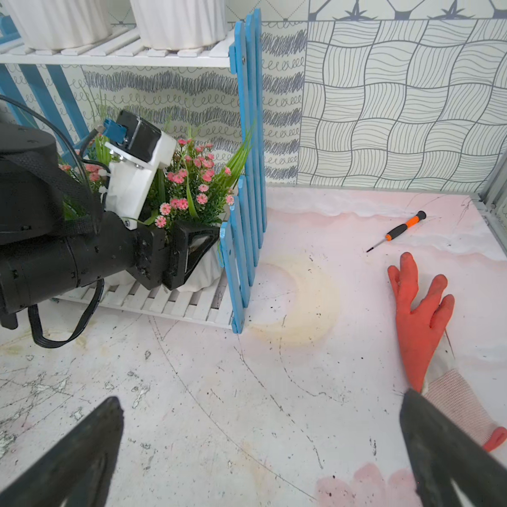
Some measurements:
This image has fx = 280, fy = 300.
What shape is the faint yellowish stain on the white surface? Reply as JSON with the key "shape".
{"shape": "ring"}
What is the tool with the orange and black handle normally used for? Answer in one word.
Screwdriving
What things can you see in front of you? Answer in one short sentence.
I can see a screwdriver, a glove, a blue and white rack, white pots, pink flowers with green leaves, and a black robot arm.
Where does the orange rubber glove at (421, 316) sit, left or right, with respect to the gripper?
Right
